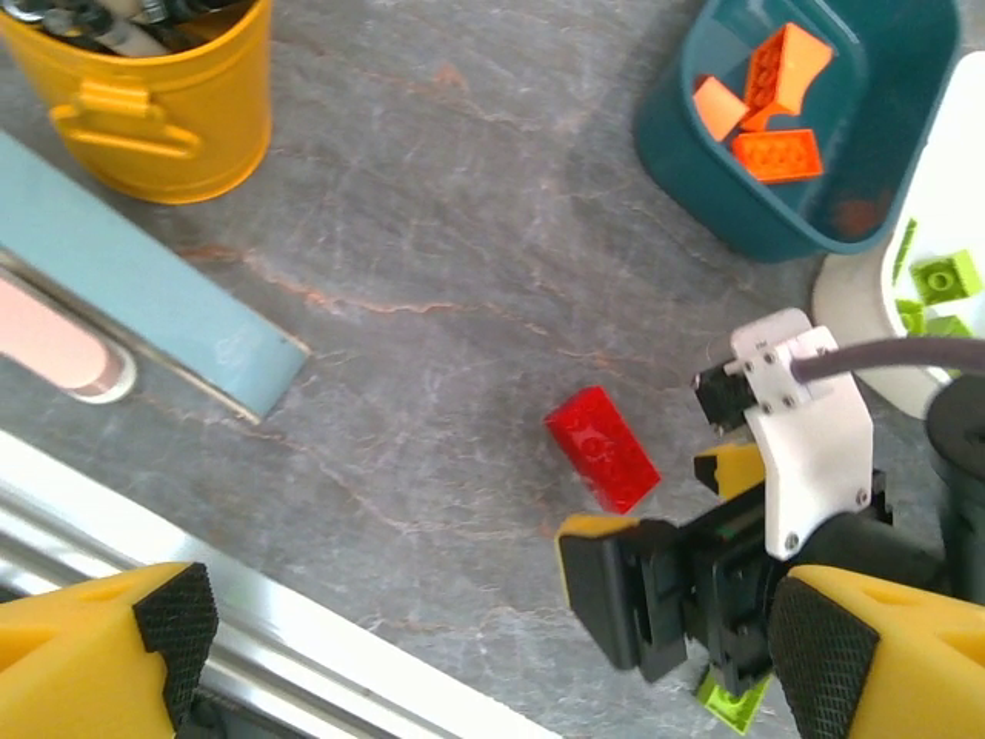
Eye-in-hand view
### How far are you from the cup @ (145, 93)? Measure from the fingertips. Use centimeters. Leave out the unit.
19.1

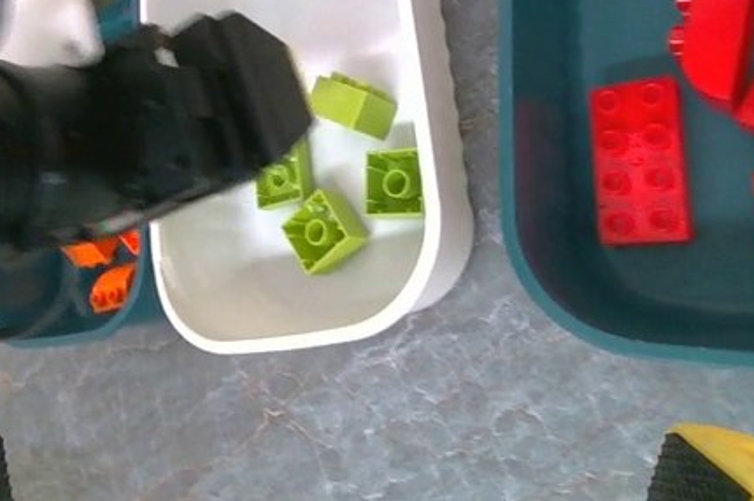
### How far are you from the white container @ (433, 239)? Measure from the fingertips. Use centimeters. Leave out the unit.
17.6

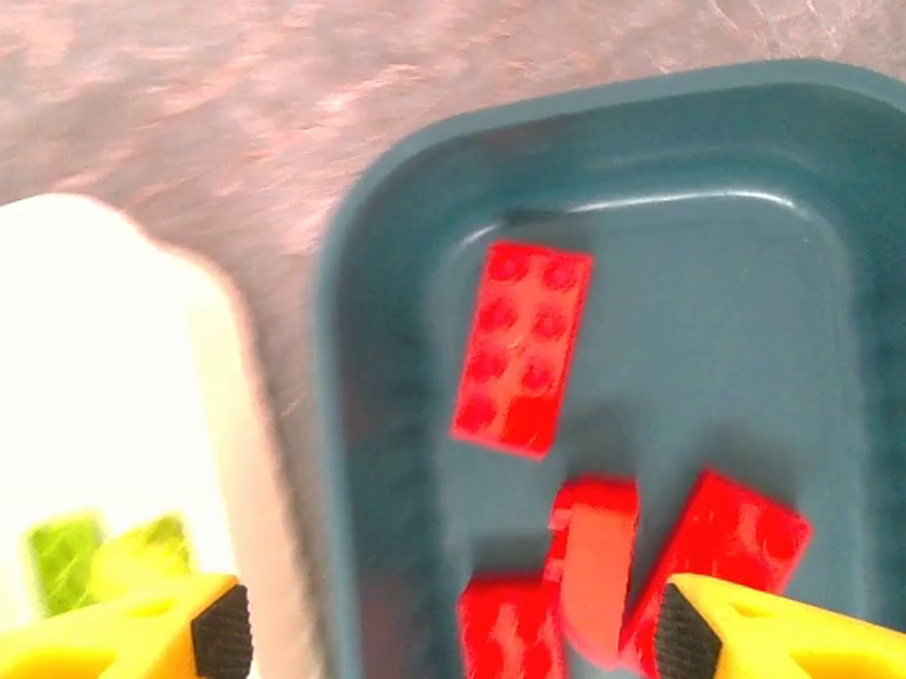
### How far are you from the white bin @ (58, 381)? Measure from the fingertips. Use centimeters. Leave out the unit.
25.4

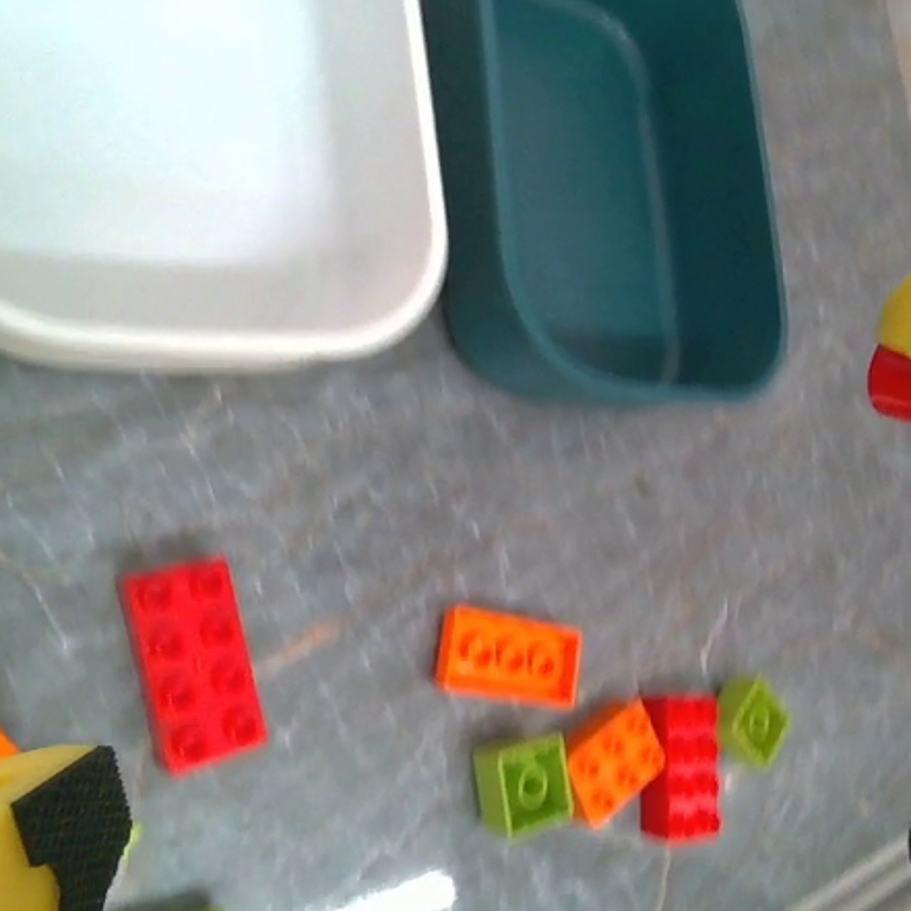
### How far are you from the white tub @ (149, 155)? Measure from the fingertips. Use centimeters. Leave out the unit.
28.1

